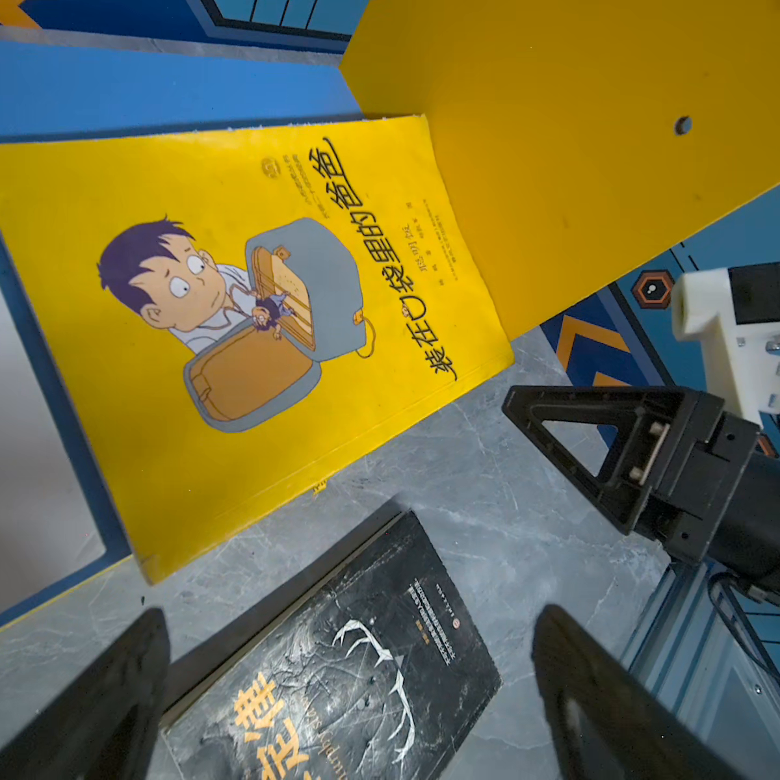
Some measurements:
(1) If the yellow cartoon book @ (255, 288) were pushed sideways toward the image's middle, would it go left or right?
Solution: right
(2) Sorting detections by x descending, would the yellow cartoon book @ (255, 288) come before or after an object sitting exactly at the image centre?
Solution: after
